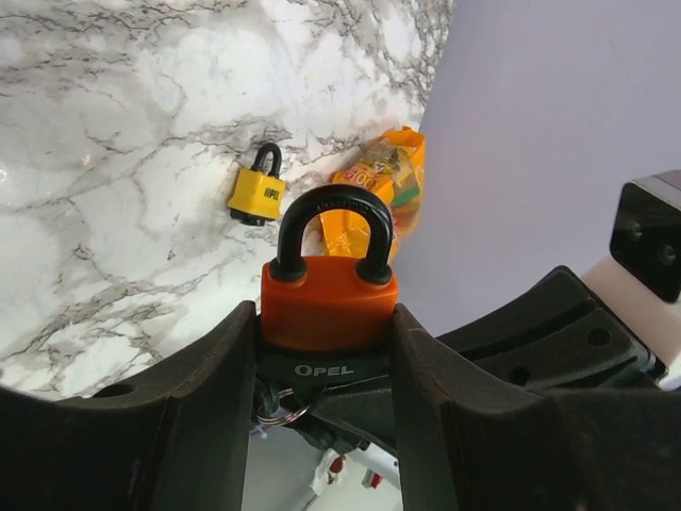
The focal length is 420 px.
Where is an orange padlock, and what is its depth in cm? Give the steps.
Pixel: (327, 306)
Edge pixels: (261, 282), (397, 286)
Apparent size = sqrt((397 - 261)**2 + (286 - 282)**2) = 136 px
True size ~ 4.1 cm
Distance = focal length * true size / apparent size = 420 * 4.1 / 136 = 12.7 cm
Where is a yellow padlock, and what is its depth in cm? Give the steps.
Pixel: (253, 204)
Edge pixels: (247, 224), (278, 146)
Apparent size = sqrt((278 - 247)**2 + (224 - 146)**2) = 84 px
True size ~ 7.2 cm
Distance = focal length * true size / apparent size = 420 * 7.2 / 84 = 36.0 cm
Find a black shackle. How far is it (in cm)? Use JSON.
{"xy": [289, 266], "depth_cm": 12.4}
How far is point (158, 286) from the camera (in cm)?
32.5
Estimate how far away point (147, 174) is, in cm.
27.7
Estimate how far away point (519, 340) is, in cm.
17.2
